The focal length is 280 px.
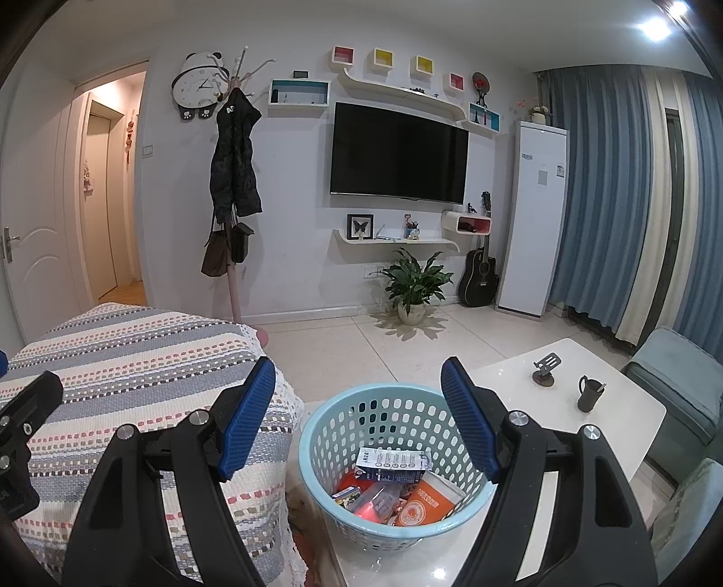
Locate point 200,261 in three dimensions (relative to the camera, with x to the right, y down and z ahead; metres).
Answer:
(-1.069, -0.213, 1.638)

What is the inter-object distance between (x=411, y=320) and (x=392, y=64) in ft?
6.286

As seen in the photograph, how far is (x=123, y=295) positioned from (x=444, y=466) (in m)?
3.281

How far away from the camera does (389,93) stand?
5.233 feet

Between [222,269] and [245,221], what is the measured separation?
1.352 feet

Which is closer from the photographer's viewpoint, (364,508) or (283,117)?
(364,508)

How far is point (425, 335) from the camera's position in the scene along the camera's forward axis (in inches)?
75.81

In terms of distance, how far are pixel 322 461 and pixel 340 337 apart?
147.4 cm

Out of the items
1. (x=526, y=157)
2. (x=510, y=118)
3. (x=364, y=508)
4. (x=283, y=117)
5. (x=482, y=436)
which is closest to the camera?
(x=482, y=436)

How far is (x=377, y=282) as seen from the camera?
7.023ft

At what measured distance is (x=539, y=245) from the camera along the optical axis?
2.010m

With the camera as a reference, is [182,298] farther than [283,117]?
Yes

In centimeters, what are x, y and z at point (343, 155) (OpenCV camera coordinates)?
(-11.3, -89.5, 165.3)

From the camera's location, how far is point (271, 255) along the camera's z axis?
1793 millimetres

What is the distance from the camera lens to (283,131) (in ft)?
4.975

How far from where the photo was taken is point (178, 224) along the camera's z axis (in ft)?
4.912

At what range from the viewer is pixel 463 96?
70.64 inches
